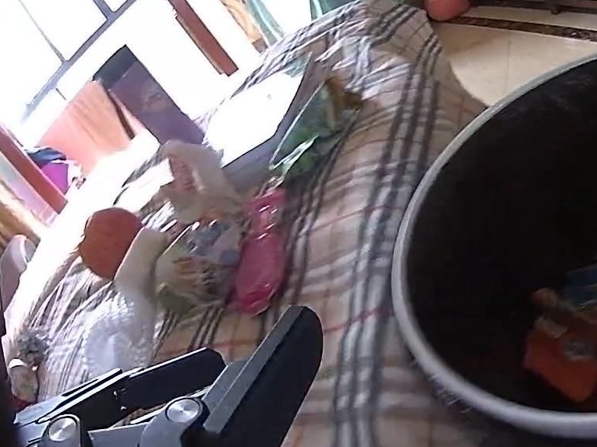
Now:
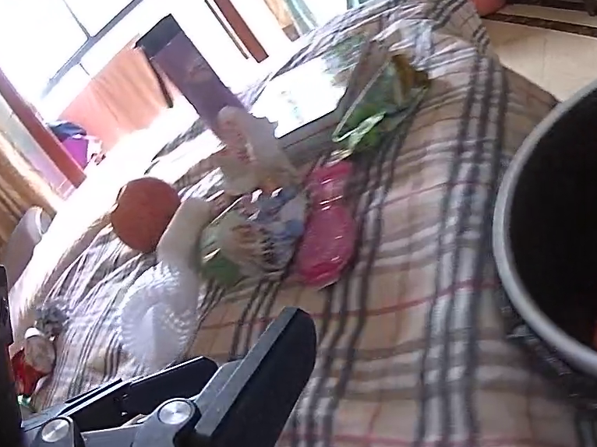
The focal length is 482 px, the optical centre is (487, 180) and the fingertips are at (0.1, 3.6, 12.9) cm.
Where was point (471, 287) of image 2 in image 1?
[378, 315]
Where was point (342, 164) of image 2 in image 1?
[277, 191]
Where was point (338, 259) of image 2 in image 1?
[269, 287]
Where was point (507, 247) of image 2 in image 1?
[403, 276]
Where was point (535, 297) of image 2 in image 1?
[427, 326]
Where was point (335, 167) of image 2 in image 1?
[272, 194]
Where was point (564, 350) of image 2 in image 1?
[443, 382]
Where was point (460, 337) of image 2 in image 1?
[367, 364]
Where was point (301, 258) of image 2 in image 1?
[238, 287]
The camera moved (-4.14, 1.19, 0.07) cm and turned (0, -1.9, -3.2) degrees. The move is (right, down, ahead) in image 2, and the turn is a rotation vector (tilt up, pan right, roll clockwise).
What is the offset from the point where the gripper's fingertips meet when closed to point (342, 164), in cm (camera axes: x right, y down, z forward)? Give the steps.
In image 1: (277, 191)
Lens distortion: too large to triangulate
Depth by eye ≈ 34.8 cm
Right of the camera ≈ -10.9 cm
Down from the camera ≈ -1.2 cm
From the fingertips = (right, down, depth) - fingertips = (-10.9, -1.2, 34.8) - (0.1, 3.6, 12.9) = (-11.0, -4.8, 21.9) cm
Between the fingers? no
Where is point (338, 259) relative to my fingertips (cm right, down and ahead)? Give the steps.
In image 1: (269, 287)
Lens distortion: too large to triangulate
Depth by eye ≈ 27.9 cm
Right of the camera ≈ -9.0 cm
Down from the camera ≈ 4.8 cm
From the fingertips = (right, down, depth) - fingertips = (-9.0, 4.8, 27.9) - (0.1, 3.6, 12.9) = (-9.1, 1.2, 15.0) cm
Between the fingers? no
